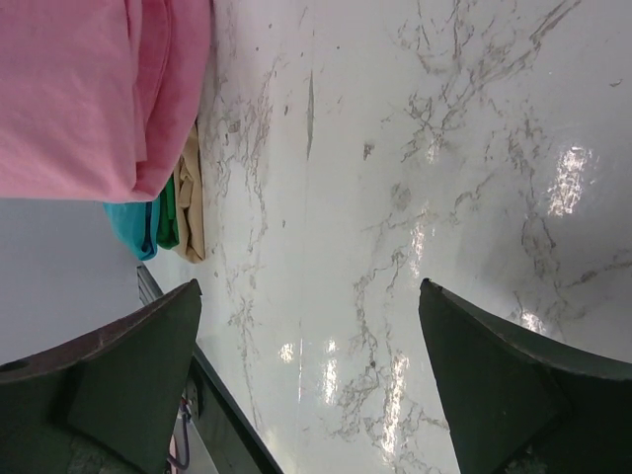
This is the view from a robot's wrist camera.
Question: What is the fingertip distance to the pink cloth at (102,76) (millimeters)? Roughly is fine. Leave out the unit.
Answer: 220

